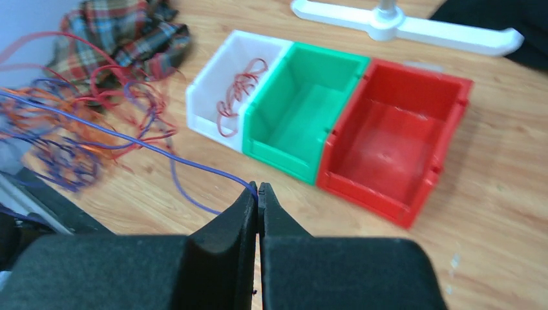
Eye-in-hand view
Q1. Let me know the depth of the surface at <452, 43>.
A1. approximately 0.420 meters

Q2. How far away does the surface at <225, 281> sit from the point where this was shot?
A2. approximately 0.052 meters

Q3. The surface at <72, 24> from the surface at <452, 43>, distance?
A3. approximately 0.683 meters

Q4. For this image, is the surface at <451, 94> less than 0.2 meters away from the camera? Yes or no?
A4. no

